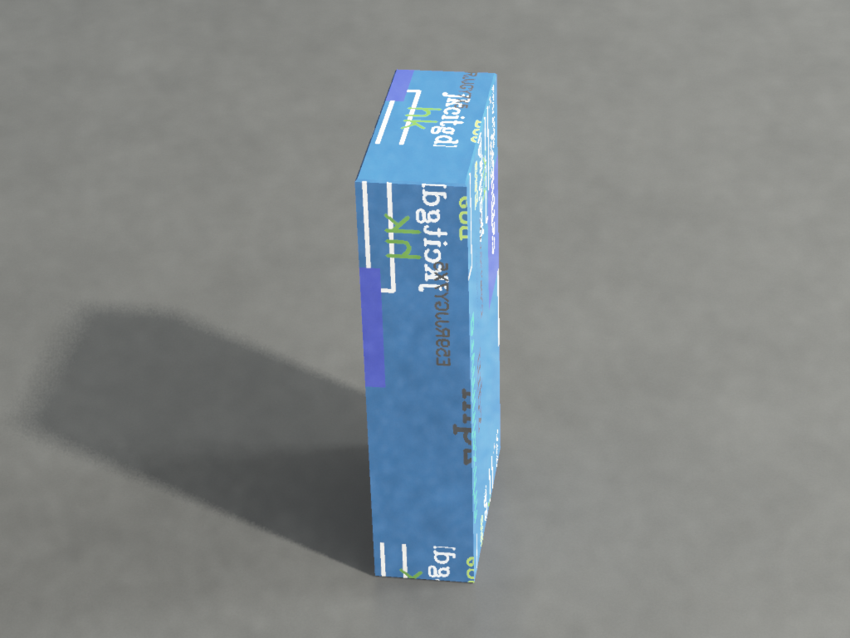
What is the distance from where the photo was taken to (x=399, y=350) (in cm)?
74.3

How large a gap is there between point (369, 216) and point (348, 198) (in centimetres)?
35.1

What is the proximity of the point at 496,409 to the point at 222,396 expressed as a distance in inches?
5.35

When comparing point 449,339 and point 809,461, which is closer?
point 449,339

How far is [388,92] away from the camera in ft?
2.512

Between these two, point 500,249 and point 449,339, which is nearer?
point 449,339

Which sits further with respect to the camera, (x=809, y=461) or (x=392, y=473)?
(x=809, y=461)

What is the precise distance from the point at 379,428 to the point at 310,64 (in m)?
0.485

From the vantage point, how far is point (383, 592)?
2.602 feet

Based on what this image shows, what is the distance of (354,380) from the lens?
3.015 ft

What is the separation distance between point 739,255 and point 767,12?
0.298 m

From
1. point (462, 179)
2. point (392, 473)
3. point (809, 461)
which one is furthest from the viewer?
point (809, 461)

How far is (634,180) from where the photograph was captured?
3.517 feet

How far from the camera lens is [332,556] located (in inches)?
32.01

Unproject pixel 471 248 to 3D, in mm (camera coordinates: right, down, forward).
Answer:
(16, -25, 725)

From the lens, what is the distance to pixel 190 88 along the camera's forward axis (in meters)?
1.182

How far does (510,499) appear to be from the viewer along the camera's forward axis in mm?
841

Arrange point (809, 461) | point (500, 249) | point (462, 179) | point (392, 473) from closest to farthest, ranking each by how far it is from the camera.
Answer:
point (462, 179), point (392, 473), point (809, 461), point (500, 249)

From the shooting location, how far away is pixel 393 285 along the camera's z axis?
728 mm

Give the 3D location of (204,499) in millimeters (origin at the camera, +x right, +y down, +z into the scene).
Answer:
(-91, 75, 847)

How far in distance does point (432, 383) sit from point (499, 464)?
0.123m

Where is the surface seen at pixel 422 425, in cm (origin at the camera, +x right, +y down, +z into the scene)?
(-0.1, 4.0, 75.9)
